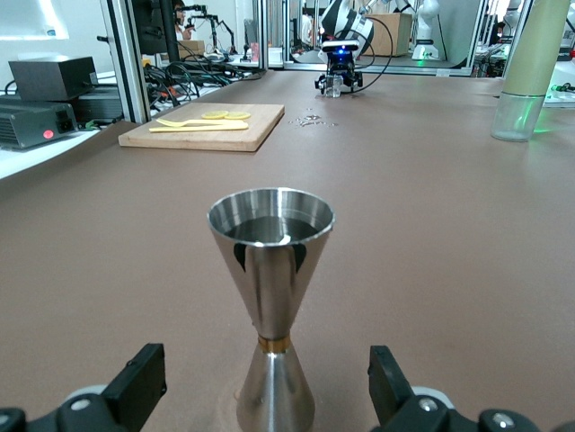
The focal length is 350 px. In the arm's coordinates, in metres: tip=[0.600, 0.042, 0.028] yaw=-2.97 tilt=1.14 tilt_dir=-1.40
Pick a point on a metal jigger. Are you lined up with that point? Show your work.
Metal jigger: at (270, 231)
Where the gripper would land if lowered vertically: (268, 351)
Offset right in the picture ≈ 0.003 m
Offset up in the picture ≈ 0.015 m
Picture right, in the arm's axes = (cos(yaw), sin(yaw)) = (cos(-2.97), sin(-2.97)) = (-0.985, -0.171)
Picture up, in the arm's axes = (-sin(yaw), cos(yaw)) = (0.171, -0.985)
Move = offset right × picture right + offset up × picture up = 0.003 × (-0.985, -0.171) + 0.015 × (0.171, -0.985) = (0.000, -0.015) m
Goal = tip + move = (0.600, 0.042) + (0.000, -0.015) = (0.600, 0.027) m
Length of the move = √(0.000² + (-0.015)²) = 0.015 m
Lined up (within 0.02 m)? 0.015 < 0.02, so yes
